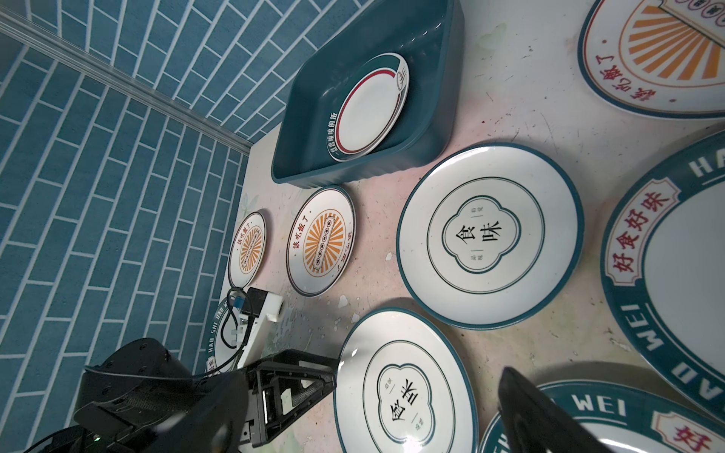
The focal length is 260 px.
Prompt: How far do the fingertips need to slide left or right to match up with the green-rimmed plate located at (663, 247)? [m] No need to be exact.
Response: right by 0.21

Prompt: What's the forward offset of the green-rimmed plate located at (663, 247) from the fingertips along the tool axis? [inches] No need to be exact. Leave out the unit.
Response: 4

